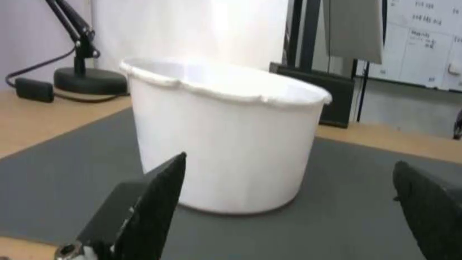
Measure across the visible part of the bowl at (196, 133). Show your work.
Actual size ≈ 18.4 cm
Opposite edges: (134, 122), (309, 154)
Apparent size = √((309 - 134)² + (154 - 122)²) = 178 px
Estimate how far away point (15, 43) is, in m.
0.725
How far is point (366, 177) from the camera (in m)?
0.435
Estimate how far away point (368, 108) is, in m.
3.077
